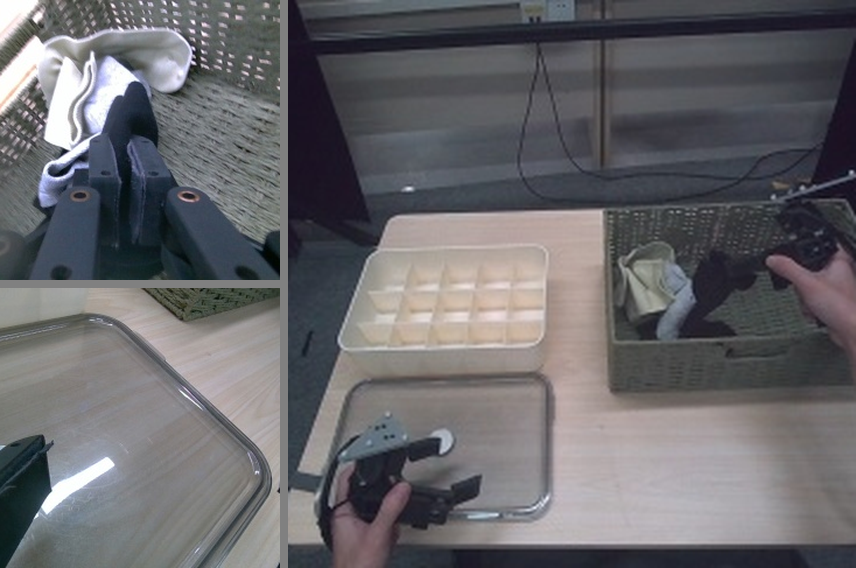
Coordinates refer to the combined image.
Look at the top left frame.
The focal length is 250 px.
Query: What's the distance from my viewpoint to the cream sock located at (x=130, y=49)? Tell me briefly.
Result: 24 cm or so.
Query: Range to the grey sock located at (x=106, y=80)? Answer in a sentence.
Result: It's about 22 cm away.
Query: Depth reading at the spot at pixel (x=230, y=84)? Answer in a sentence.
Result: That's 26 cm.
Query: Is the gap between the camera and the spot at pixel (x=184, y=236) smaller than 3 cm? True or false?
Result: False.
